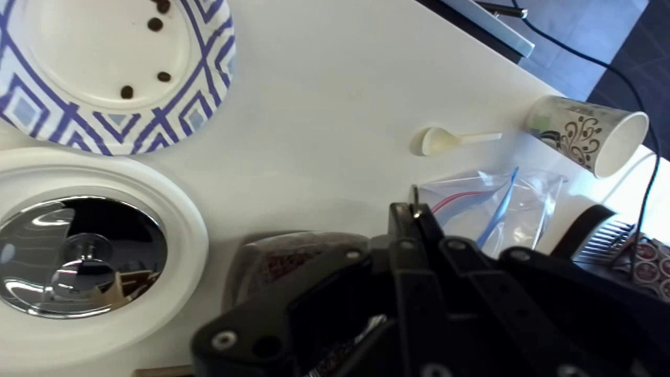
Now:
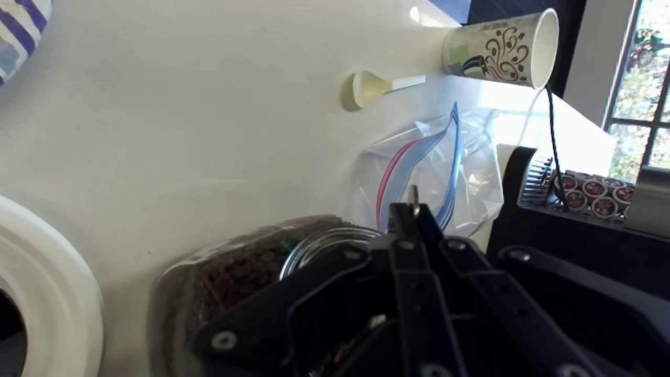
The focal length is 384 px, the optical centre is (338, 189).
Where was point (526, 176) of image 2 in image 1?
[592, 236]
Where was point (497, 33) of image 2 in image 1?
[579, 119]
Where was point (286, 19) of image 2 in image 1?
[381, 85]
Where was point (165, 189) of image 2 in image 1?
[262, 191]
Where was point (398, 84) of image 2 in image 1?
[469, 140]
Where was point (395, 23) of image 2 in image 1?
[483, 90]
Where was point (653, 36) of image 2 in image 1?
out of view
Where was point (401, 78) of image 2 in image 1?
[474, 136]
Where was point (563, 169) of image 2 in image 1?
[649, 237]
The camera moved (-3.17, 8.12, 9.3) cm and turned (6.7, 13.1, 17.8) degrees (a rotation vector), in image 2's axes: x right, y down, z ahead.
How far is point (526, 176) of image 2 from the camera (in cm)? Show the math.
Match in image 1: (592, 236)
Lens distortion: small
With the camera's turn undone = (592, 236) rotated by (-6.7, -13.1, -17.8) degrees = (492, 214)
Disparity in y = 214 − 176 = 38 px
Pixels from centre = 214 − 189 = 25 px
Depth = (focal length × move down − pixels from centre × move ahead) / disparity = (384 × 8.12 − 25 × 9.3) / 38 = (3118.08 − 232.5) / 38 = 2885.58 / 38 = 75.9 cm
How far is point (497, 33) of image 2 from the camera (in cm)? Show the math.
Match in image 1: (579, 119)
Lens distortion: small
With the camera's turn undone = (579, 119) rotated by (-6.7, -13.1, -17.8) degrees = (446, 119)
Disparity in y = 119 − 33 = 86 px
Pixels from centre = 119 − 189 = -70 px
Depth = (focal length × move down − pixels from centre × move ahead) / disparity = (384 × 8.12 − (-70) × 9.3) / 86 = (3118.08 − (-651)) / 86 = 3769.08 / 86 = 43.8 cm
